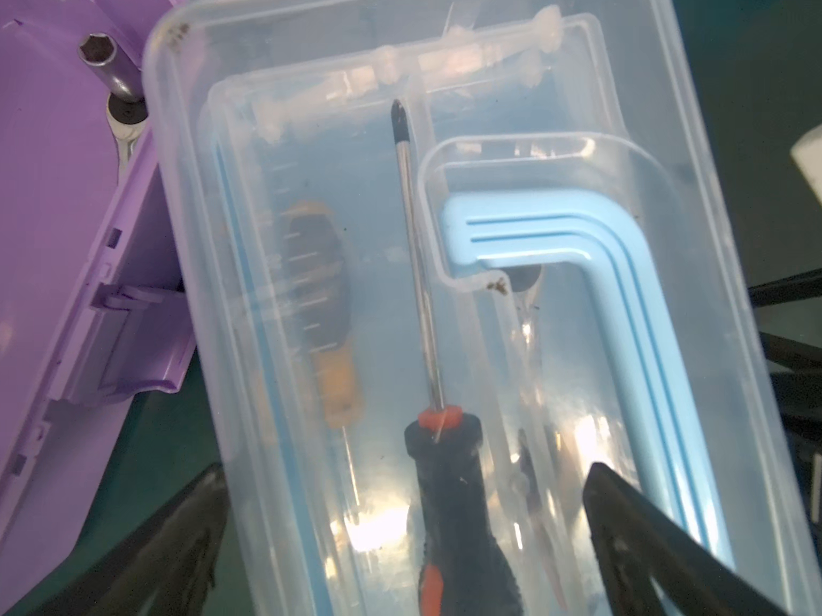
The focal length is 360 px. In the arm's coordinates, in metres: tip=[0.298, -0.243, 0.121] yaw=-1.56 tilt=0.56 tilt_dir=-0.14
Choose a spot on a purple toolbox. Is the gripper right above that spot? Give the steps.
Purple toolbox: pixel (45, 316)
Spot straight below the gripper: (389, 399)
Gap right in the image ≈ -0.186 m
Gap up in the image ≈ 0.045 m
Image right, in the arm's axes = (cos(yaw), sin(yaw)) = (cos(-1.56), sin(-1.56)) = (0.011, -1.000)
Image up, in the arm's axes = (-sin(yaw), cos(yaw)) = (1.000, 0.011)
Move = gap right × image right + gap up × image up = -0.186 × (0.011, -1.000) + 0.045 × (1.000, 0.011) = (0.043, 0.186) m
Goal = tip + move = (0.298, -0.243) + (0.043, 0.186) = (0.341, -0.057) m
Distance to move = √(0.043² + 0.186²) = 0.191 m
Lined up (within 0.02 m)? 0.191 ≥ 0.02, so no
